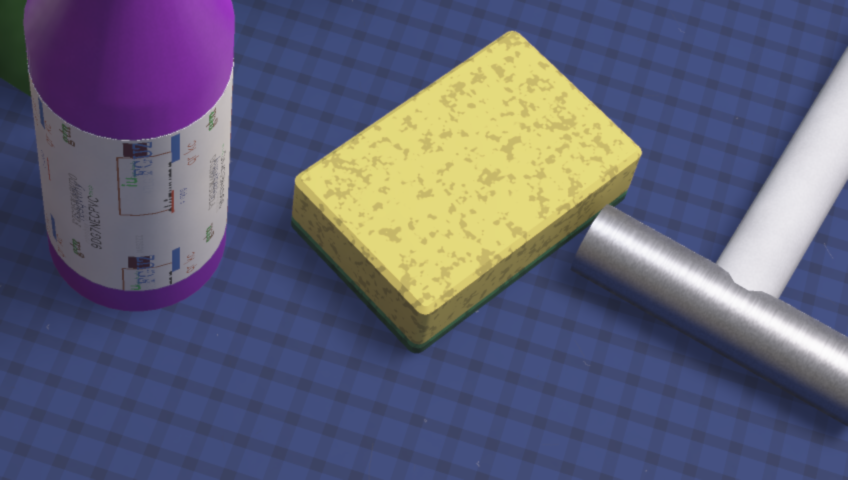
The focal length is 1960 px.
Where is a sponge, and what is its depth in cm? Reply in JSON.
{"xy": [462, 189], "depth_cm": 67.3}
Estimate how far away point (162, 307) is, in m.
0.673
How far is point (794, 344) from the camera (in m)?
0.664
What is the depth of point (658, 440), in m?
0.668
